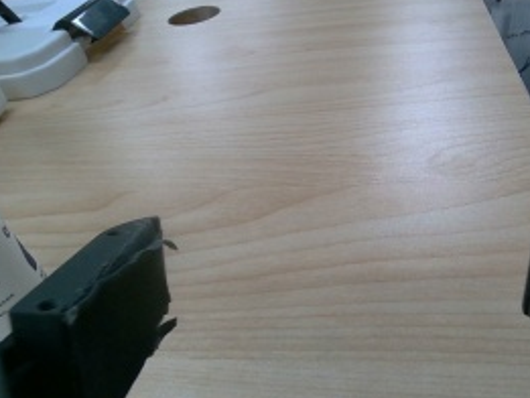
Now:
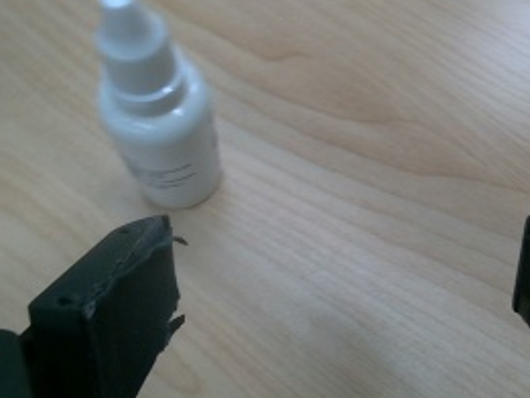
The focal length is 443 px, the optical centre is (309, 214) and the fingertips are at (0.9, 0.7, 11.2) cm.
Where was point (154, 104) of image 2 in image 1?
out of view
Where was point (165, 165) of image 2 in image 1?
out of view
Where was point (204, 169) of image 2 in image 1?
[21, 286]
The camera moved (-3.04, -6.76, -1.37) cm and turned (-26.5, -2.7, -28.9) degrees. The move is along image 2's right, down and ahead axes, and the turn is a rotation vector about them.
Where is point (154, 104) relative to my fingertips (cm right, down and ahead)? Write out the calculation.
In image 1: out of view, so can't triangulate
Estimated depth ≈ 10.9 cm
Right of the camera = (x − centre x) × depth ÷ focal length = (154 − 309) × 10.9 ÷ 443 = -3.8 cm
Down from the camera = (y − centre y) × depth ÷ focal length = (104 − 214) × 10.9 ÷ 443 = -2.7 cm
Offset = (right, down, depth) − fingertips = (-3.8, -2.7, 10.9) − (0.9, 0.7, 11.2) = (-4.7, -3.4, -0.3) cm
Between the fingers? no
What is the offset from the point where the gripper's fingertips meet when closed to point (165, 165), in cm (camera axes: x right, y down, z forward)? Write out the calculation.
In image 1: out of view, so can't triangulate
Estimated depth ≈ 12.8 cm
Right of the camera = (x − centre x) × depth ÷ focal length = (165 − 309) × 12.8 ÷ 443 = -4.2 cm
Down from the camera = (y − centre y) × depth ÷ focal length = (165 − 214) × 12.8 ÷ 443 = -1.4 cm
Offset = (right, down, depth) − fingertips = (-4.2, -1.4, 12.8) − (0.9, 0.7, 11.2) = (-5.1, -2.1, 1.6) cm
Between the fingers? no
